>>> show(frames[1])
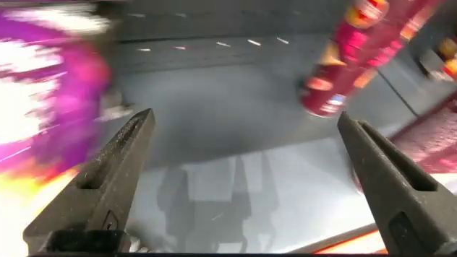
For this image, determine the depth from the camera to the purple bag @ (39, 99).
5.3 inches

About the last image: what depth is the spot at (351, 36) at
11.1 inches

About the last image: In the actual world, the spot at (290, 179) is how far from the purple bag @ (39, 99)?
10.2 inches

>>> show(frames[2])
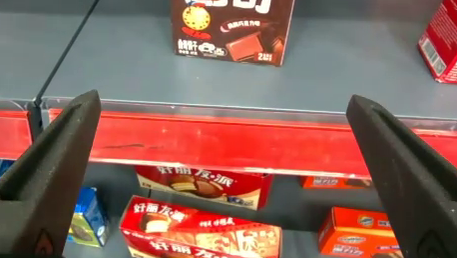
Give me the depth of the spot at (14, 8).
12.6 inches

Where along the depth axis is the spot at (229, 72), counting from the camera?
10.3 inches

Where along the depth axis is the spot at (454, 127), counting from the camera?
9.1 inches

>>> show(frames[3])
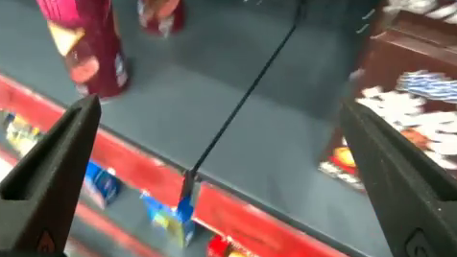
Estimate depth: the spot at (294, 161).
12.0 inches

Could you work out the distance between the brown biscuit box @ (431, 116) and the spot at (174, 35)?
12.4 inches

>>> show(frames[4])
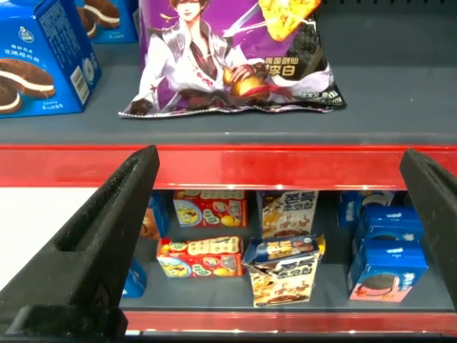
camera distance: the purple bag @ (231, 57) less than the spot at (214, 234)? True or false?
True

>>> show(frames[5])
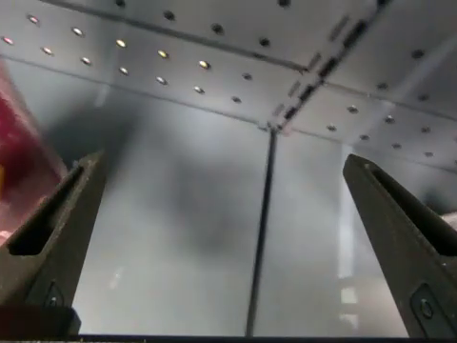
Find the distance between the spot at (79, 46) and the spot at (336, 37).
6.3 inches

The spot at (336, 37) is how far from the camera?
6.7 inches

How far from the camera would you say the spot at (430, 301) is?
3.1 inches

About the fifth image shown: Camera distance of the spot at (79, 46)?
7.8 inches

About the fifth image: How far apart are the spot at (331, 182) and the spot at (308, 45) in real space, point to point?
4.4 inches

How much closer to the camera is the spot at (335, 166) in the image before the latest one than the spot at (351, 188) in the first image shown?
2.0 inches

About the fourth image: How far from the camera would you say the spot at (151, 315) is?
21.7 inches

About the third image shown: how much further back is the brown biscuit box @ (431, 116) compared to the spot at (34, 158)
5.2 inches

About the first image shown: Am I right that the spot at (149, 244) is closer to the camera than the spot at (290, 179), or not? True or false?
True

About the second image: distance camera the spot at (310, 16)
12.5 inches

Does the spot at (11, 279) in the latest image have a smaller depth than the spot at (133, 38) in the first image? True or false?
True

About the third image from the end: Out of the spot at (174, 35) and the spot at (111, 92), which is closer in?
The spot at (111, 92)

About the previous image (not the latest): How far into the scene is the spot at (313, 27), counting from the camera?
9.4 inches

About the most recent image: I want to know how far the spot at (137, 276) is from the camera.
7.4 inches

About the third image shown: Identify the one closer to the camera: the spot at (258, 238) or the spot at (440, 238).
The spot at (440, 238)

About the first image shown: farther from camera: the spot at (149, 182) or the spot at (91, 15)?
The spot at (149, 182)

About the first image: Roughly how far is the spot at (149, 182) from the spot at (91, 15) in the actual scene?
6.8 inches

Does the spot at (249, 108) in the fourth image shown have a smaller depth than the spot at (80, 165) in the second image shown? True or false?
False

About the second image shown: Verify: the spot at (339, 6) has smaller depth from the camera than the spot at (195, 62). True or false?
False

